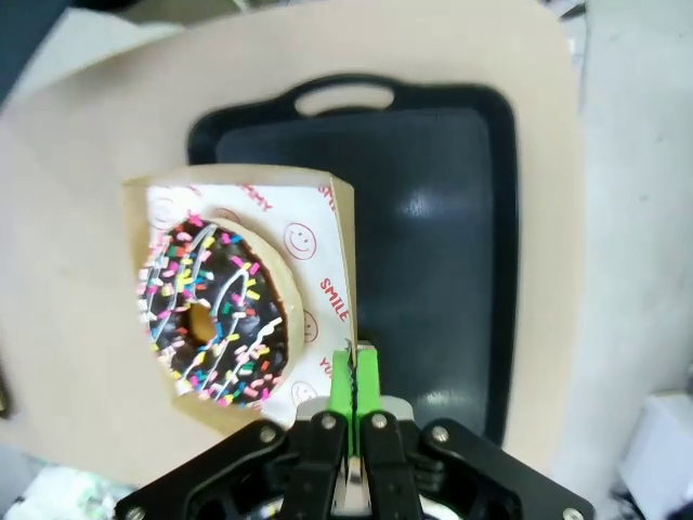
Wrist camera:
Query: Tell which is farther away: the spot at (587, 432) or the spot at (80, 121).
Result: The spot at (587, 432)
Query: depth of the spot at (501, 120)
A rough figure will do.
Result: 30 cm
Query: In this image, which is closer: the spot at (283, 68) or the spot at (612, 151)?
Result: The spot at (283, 68)
